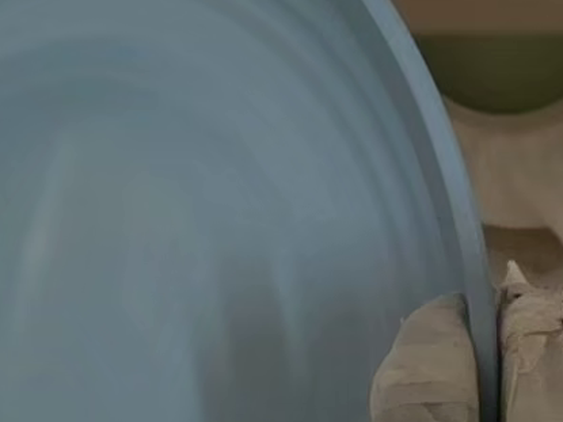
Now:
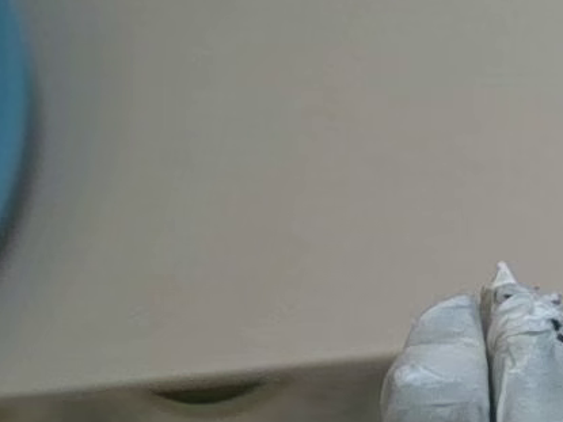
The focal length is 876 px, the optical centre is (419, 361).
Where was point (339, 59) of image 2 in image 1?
out of view
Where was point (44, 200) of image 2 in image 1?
out of view
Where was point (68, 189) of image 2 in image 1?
out of view
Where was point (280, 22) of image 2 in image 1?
out of view
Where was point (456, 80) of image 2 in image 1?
out of view
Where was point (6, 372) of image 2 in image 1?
out of view
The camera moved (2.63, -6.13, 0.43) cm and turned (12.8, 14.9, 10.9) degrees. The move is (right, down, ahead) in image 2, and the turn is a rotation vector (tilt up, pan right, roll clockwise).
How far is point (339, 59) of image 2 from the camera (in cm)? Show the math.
In image 1: out of view, so can't triangulate
Depth by eye ≈ 29.8 cm
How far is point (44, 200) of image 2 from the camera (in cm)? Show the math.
In image 1: out of view, so can't triangulate
Depth by eye ≈ 30.9 cm
